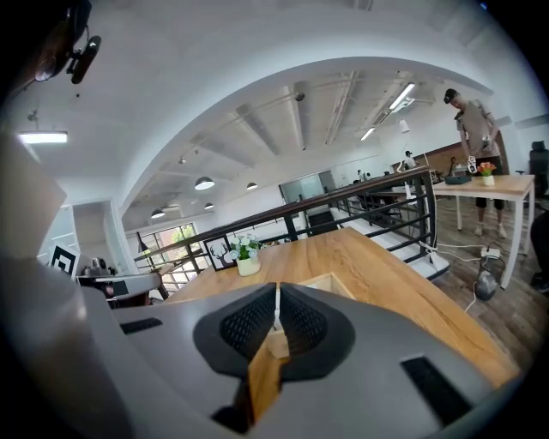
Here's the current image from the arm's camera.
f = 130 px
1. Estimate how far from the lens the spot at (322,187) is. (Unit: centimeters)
571.7 cm.
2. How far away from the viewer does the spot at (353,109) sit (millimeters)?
3019 mm.
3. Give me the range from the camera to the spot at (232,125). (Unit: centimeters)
311.9 cm.
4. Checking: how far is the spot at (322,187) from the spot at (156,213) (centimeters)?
697.7 cm.
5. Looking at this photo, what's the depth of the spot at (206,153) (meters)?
3.670 m.
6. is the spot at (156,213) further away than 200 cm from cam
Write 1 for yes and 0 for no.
1
